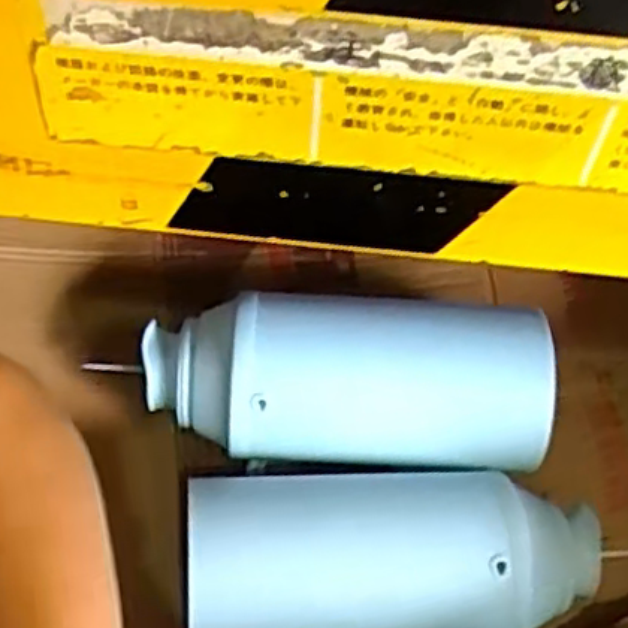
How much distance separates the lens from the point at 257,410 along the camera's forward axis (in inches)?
29.84

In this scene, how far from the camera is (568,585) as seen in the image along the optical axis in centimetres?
75.5

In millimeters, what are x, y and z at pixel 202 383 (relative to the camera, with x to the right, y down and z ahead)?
(-96, 60, 791)

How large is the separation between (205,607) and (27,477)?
43.5cm

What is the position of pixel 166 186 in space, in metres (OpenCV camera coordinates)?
(-0.057, -0.050, 0.361)

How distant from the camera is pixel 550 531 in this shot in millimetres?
736

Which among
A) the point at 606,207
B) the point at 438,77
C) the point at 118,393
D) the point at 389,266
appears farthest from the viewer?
the point at 389,266

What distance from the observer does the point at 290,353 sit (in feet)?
2.399

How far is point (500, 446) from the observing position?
75.9 cm

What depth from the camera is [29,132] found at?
342 mm

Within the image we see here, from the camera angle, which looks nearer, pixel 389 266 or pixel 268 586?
pixel 268 586

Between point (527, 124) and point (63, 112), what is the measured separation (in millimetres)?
164

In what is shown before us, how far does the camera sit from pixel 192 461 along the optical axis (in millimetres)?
811

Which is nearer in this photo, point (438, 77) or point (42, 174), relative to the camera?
point (438, 77)

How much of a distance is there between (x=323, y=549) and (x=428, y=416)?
5.33 inches

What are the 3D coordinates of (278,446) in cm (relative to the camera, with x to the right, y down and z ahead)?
(-3.0, 11.2, 77.9)

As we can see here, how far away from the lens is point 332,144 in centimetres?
33.5

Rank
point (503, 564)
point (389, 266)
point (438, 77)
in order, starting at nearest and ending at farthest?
point (438, 77)
point (503, 564)
point (389, 266)

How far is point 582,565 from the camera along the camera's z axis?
765mm

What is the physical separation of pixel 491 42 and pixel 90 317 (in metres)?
0.682

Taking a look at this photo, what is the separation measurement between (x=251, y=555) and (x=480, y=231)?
43.9cm

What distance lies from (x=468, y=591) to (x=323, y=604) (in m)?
0.114

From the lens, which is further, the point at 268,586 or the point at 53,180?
the point at 268,586
